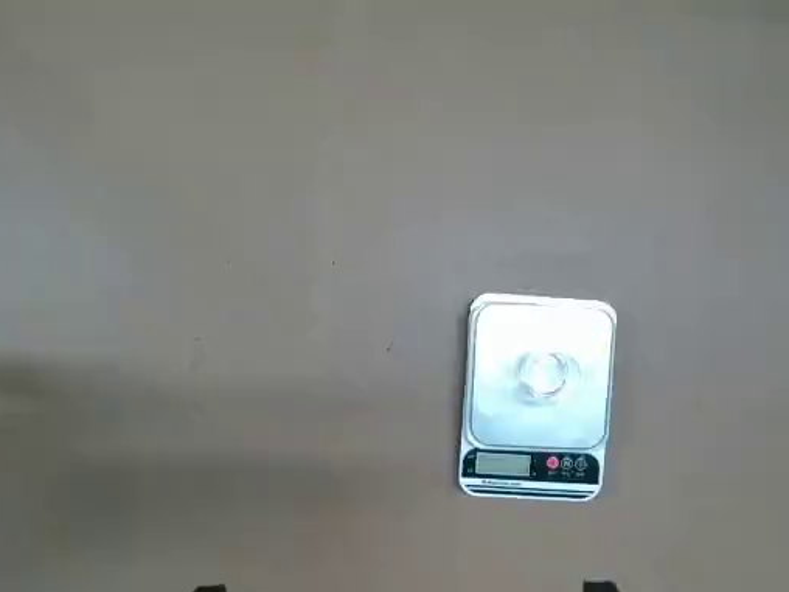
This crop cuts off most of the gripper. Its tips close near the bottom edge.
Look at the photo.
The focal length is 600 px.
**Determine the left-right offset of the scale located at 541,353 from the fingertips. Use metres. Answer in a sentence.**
I need to move sideways to line up with the scale located at 541,353, and the move is 0.100 metres right.

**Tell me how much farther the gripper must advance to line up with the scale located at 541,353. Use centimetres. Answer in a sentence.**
The axial distance from the jaws to the scale located at 541,353 is 43.4 centimetres.

